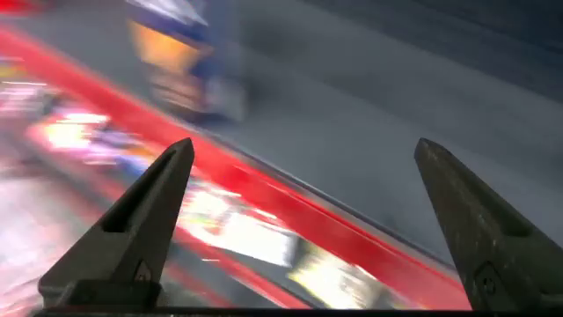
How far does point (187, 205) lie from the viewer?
0.644 meters

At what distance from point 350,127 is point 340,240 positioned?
12.1 centimetres

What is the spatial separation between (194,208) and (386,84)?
48.0 cm

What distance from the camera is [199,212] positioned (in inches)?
25.35

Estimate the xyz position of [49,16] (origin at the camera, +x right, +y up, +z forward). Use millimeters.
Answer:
(-283, 173, 347)

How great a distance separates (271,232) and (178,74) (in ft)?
1.575

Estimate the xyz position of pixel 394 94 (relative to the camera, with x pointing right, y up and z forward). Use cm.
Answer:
(13.3, 7.7, 34.7)

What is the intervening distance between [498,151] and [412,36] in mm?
198

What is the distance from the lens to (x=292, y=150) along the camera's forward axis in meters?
0.276

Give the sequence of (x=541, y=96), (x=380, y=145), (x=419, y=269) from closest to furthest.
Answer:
(x=419, y=269), (x=380, y=145), (x=541, y=96)

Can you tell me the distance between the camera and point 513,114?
1.165ft

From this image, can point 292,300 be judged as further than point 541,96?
Yes

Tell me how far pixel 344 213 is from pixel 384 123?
0.124 meters

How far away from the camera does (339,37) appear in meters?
0.408

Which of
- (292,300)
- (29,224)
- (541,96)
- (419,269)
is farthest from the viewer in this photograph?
(29,224)

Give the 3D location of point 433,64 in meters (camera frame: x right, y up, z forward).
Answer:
(0.205, 0.129, 0.397)

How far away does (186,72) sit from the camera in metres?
0.201

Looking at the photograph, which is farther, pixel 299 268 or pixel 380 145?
pixel 299 268

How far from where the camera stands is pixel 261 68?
34.4cm

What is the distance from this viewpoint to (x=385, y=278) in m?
0.245

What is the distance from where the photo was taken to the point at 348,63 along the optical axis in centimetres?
37.3

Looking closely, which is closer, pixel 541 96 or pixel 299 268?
pixel 541 96

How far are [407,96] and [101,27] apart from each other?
0.381m
